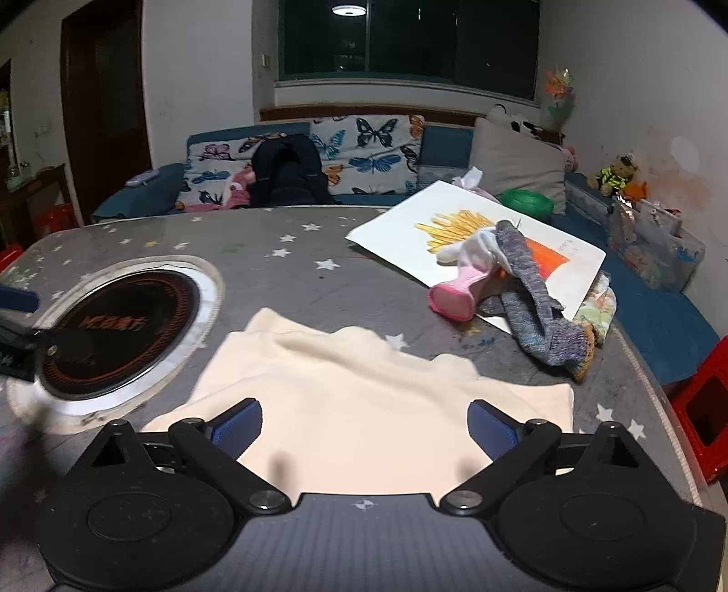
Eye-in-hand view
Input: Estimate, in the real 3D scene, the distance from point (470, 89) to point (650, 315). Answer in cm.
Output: Straight line: 212.7 centimetres.
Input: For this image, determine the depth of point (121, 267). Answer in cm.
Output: It's about 41.4 centimetres away.
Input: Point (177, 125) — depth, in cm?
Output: Its depth is about 164.2 centimetres.
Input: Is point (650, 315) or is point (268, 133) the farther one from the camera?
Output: Point (268, 133) is the more distant one.
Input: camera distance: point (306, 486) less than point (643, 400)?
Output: Yes
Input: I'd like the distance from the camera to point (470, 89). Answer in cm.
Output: 206.6 centimetres or so.
